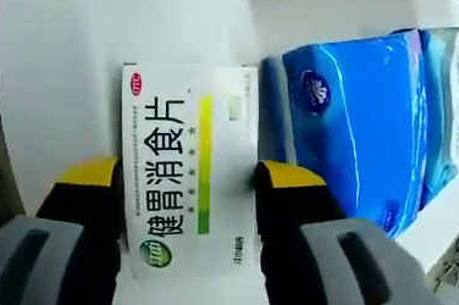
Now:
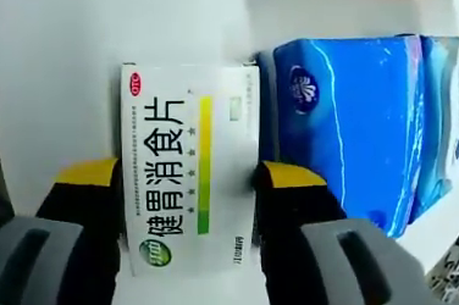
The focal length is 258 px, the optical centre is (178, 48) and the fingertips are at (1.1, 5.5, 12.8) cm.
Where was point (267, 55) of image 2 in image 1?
[277, 60]
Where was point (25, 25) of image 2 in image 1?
[26, 29]
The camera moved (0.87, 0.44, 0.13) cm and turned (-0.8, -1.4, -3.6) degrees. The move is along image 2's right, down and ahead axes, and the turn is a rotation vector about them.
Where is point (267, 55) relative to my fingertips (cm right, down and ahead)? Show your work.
In image 1: (277, 60)
Lens distortion: small
Without the rotation = (277, 60) rotated by (0.8, 1.4, 3.6) degrees = (283, 63)
Parallax in x = 283 − 267 = 16 px
Pixels from centre = 283 − 178 = 105 px
Depth = (focal length × move right − pixels from centre × move ahead) / parallax = (258 × 0.87 − 105 × 0.13) / 16 = (224.46 − 13.65) / 16 = 210.81 / 16 = 13.2 cm
Right of the camera ≈ 4.7 cm
Down from the camera ≈ 0.4 cm
Offset = (right, down, depth) − fingertips = (4.7, 0.4, 13.2) − (1.1, 5.5, 12.8) = (3.6, -5.1, 0.4) cm
Between the fingers? no
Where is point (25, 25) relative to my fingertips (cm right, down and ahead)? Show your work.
In image 1: (26, 29)
Lens distortion: too large to triangulate
Depth ≈ 13.9 cm
Right of the camera ≈ -9.6 cm
Down from the camera ≈ -1.5 cm
Offset = (right, down, depth) − fingertips = (-9.6, -1.5, 13.9) − (1.1, 5.5, 12.8) = (-10.7, -7.0, 1.1) cm
Between the fingers? no
